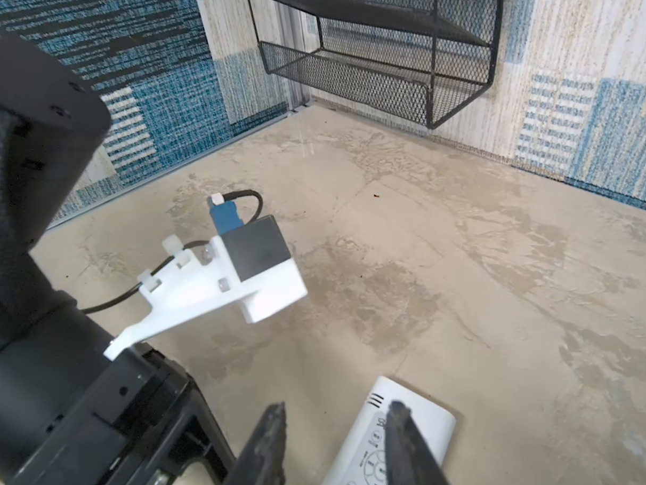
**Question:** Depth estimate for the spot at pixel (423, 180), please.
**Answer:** about 44.2cm

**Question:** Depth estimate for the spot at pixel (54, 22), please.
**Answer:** about 45.8cm

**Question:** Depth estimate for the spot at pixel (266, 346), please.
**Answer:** about 30.1cm

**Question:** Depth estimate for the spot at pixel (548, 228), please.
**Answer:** about 35.5cm

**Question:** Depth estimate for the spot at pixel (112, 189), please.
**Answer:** about 58.7cm

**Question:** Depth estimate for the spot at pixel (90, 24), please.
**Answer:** about 48.2cm

